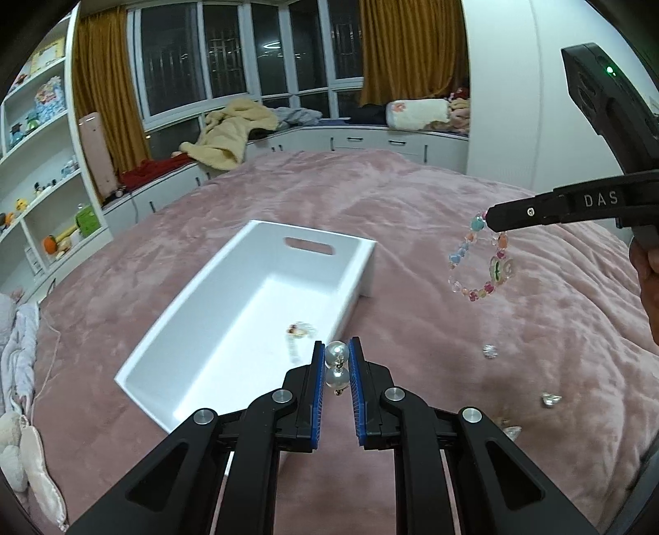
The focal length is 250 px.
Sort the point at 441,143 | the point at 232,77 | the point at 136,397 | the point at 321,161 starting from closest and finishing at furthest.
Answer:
the point at 136,397, the point at 321,161, the point at 441,143, the point at 232,77

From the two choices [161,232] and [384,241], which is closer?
[384,241]

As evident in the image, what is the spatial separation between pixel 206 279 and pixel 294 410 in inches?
10.09

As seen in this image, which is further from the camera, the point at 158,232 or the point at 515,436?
the point at 158,232

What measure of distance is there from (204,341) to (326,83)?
2.912 metres

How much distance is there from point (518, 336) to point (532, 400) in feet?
0.346

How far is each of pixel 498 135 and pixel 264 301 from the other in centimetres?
135.7

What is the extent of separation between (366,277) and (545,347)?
0.980ft

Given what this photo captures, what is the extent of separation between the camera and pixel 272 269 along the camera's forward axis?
0.412 m

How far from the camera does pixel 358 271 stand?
27.3 cm

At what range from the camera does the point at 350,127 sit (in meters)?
1.730

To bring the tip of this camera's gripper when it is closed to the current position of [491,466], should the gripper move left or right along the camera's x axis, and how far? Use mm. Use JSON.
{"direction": "right", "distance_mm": 39}

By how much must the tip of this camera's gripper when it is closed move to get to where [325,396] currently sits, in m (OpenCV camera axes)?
(-0.008, 0.096, 0.140)

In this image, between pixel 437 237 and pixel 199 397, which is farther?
pixel 437 237

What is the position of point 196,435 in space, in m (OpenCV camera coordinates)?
(-0.038, 0.042, 0.053)

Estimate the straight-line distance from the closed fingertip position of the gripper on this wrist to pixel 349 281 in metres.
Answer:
0.137

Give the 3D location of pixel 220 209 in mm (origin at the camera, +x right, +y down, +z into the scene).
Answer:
(-353, -234, 721)

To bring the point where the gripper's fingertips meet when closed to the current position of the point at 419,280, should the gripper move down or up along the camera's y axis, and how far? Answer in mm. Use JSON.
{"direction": "up", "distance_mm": 39}

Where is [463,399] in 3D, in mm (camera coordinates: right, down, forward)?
(155, 137, 247)

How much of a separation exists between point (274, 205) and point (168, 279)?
295 millimetres

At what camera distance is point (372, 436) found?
62mm

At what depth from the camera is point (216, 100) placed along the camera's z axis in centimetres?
168.5

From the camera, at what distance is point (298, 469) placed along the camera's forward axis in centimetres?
20.9

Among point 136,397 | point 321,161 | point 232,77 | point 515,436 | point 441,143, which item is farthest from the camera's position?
point 232,77

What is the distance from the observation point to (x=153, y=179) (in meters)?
1.172

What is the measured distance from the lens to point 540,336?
0.915 feet

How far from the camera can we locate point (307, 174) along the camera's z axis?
0.817 meters
